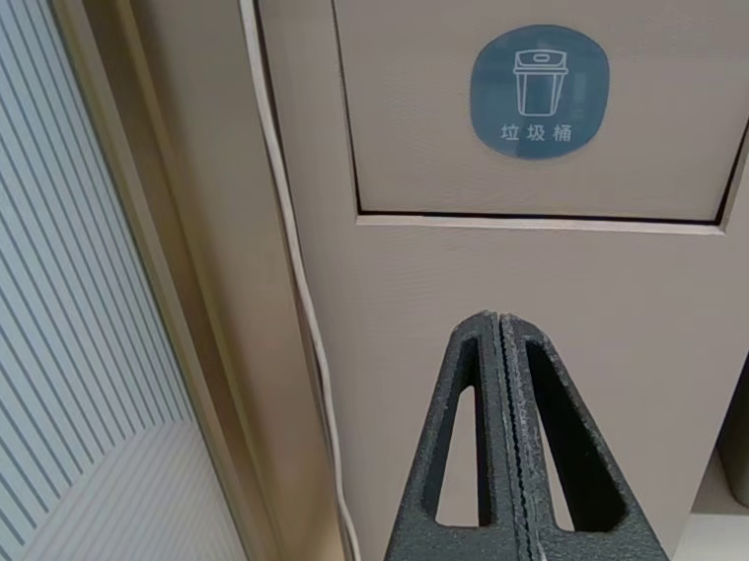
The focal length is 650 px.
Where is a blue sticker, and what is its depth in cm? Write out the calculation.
Location: (540, 70)
Edges: (470, 92), (608, 92)
Apparent size = 608 - 470 = 138 px
Actual size ≈ 10.1 cm
Distance = focal length · actual size / apparent size = 650 · 10.1 / 138 = 47.6 cm
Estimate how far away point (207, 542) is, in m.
0.605
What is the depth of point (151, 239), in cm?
44.5
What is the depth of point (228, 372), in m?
0.584
